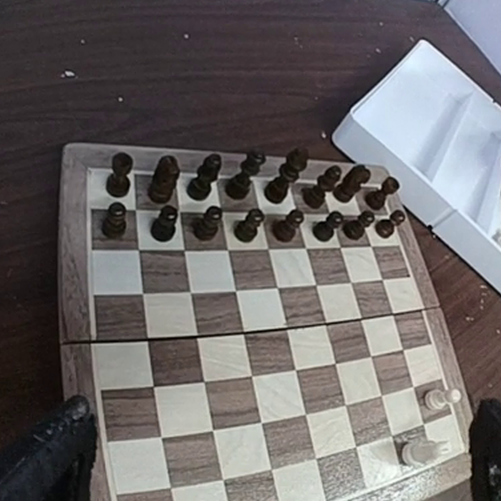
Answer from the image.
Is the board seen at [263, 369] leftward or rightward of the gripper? Left
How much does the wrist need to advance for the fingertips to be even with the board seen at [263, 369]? Approximately 13.5 cm
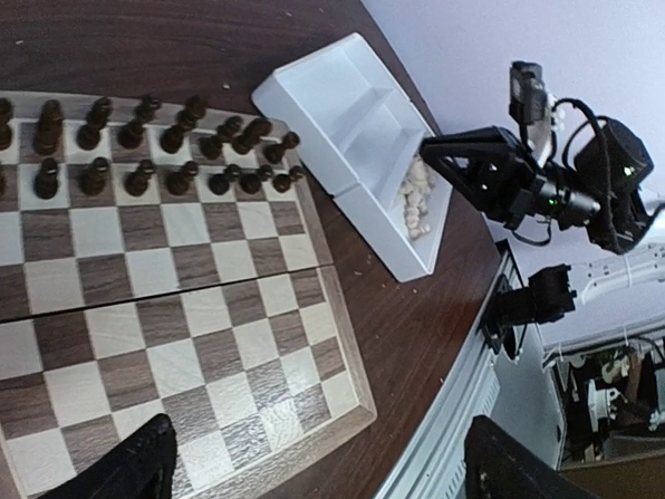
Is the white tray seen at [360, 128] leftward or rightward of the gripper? Right
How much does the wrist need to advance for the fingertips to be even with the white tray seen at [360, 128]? Approximately 42.7 cm
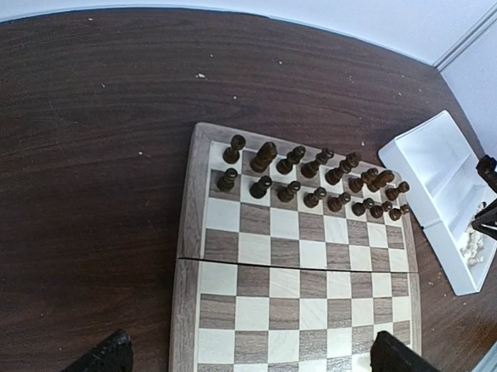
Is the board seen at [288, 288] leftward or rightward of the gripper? Right
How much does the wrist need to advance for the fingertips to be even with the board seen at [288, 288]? Approximately 13.6 cm
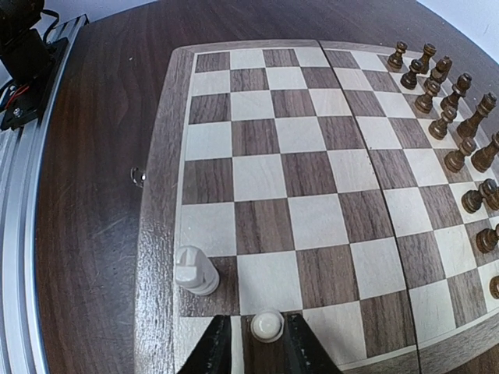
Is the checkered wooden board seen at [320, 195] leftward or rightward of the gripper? Right
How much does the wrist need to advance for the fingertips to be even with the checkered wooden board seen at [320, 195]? Approximately 6.9 cm
